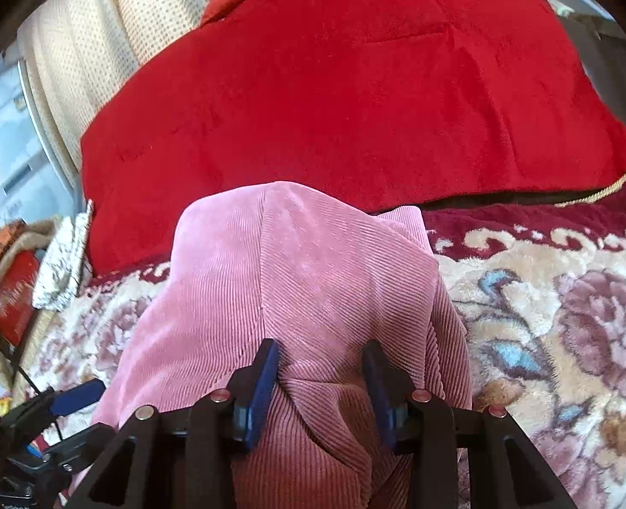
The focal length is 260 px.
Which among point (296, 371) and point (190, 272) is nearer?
point (296, 371)

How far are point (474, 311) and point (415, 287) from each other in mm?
77

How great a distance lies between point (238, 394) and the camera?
0.075 metres

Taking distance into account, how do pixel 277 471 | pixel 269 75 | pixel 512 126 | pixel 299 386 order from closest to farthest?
pixel 277 471 < pixel 299 386 < pixel 512 126 < pixel 269 75

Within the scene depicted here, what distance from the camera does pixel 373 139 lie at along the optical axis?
306mm

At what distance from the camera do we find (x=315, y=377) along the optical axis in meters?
0.101

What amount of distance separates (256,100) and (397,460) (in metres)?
0.456

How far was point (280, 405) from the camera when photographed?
9.1 cm

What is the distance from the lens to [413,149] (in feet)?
0.944

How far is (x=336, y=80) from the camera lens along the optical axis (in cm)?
31.4

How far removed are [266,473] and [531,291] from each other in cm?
20.6

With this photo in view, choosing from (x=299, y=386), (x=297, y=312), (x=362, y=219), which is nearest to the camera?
(x=299, y=386)

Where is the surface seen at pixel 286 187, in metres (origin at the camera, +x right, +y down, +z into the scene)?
(-0.018, -0.046, 0.172)

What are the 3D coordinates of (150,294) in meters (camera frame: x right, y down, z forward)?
(-0.233, 0.052, 0.318)

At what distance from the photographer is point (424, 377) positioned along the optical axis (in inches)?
3.85

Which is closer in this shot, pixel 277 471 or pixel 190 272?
pixel 277 471

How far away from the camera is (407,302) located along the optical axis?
11.6 cm

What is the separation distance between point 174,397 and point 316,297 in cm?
8.6

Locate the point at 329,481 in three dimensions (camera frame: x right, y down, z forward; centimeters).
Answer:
(0.5, 7.6, 6.3)

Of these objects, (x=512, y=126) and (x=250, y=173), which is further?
(x=250, y=173)

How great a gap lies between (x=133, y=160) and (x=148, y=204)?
0.141 metres

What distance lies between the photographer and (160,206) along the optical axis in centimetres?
45.0

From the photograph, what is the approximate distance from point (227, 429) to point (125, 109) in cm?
76.6
